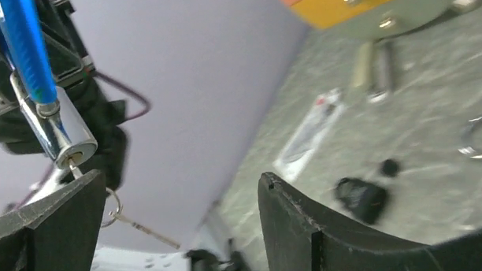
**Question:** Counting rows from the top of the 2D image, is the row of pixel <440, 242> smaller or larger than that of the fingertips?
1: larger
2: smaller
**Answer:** 1

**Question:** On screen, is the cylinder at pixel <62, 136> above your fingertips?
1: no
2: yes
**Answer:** 2

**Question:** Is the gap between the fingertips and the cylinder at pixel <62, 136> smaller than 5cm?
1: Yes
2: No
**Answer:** 2

